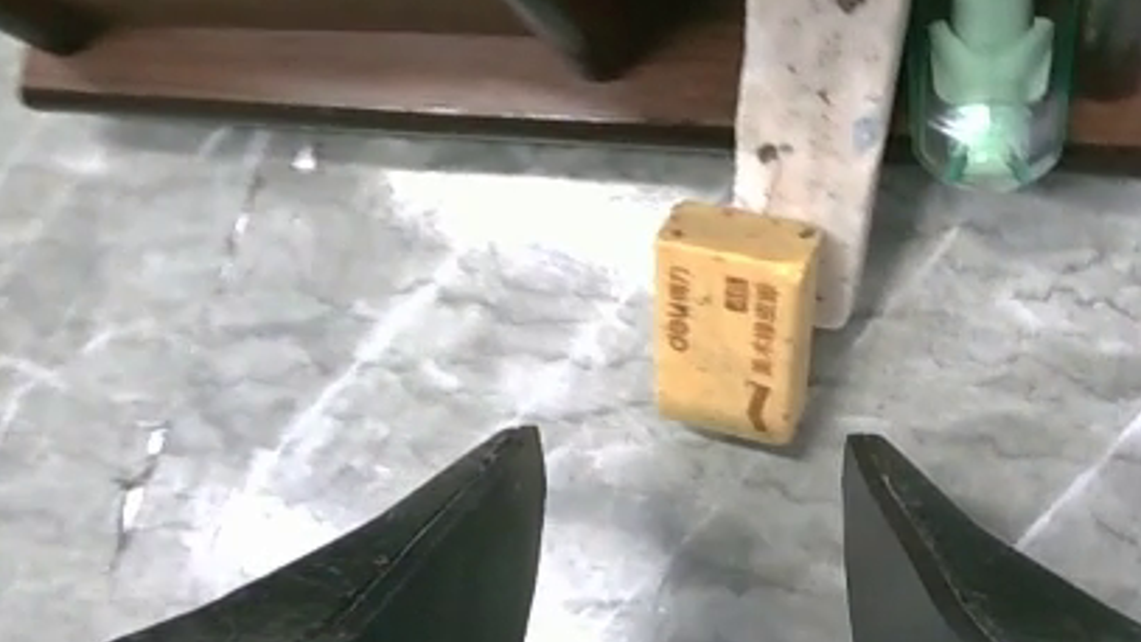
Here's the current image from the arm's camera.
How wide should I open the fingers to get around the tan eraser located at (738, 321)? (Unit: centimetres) 2.2
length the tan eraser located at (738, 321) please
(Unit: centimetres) 3.4
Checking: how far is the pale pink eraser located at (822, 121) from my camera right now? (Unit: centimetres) 15.1
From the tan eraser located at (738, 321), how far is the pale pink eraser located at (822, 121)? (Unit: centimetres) 3.0
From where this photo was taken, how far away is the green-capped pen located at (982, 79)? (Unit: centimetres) 15.1
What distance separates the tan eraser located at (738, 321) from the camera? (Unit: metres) 0.155
